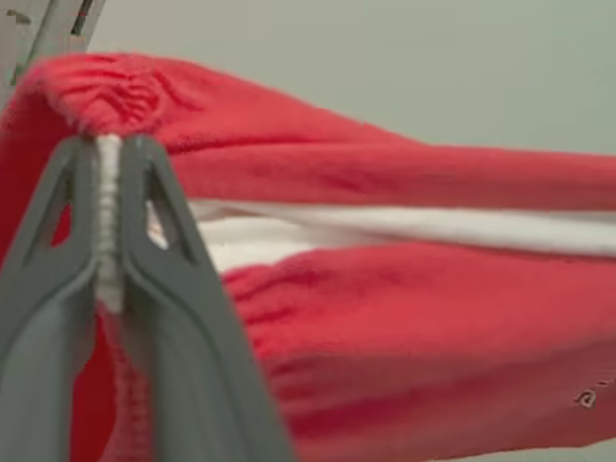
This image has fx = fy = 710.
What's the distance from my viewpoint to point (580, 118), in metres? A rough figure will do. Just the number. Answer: 0.86
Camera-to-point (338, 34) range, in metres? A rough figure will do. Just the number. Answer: 0.61
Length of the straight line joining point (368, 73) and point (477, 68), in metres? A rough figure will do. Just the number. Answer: 0.13
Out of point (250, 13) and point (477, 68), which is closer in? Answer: point (250, 13)
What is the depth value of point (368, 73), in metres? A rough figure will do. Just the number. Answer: 0.65
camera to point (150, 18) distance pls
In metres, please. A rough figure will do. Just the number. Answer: 0.50
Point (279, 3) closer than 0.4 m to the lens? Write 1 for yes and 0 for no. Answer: 0
